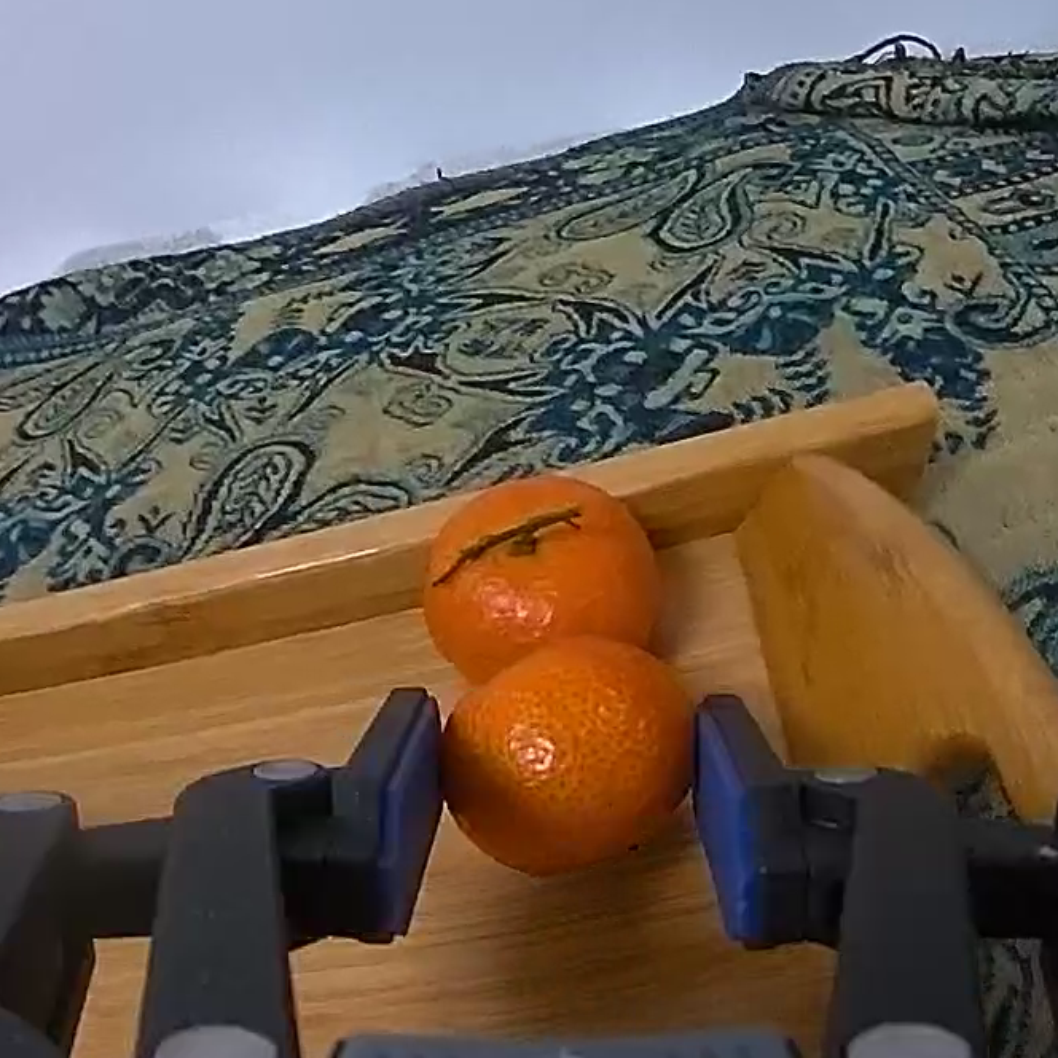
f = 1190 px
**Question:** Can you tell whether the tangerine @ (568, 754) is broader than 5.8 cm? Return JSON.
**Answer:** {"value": false}

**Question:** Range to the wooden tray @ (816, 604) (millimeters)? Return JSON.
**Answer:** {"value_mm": 189}

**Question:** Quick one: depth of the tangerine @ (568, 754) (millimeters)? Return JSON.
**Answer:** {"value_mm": 135}

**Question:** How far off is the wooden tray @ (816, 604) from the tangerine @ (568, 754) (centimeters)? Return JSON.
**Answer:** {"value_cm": 6.8}

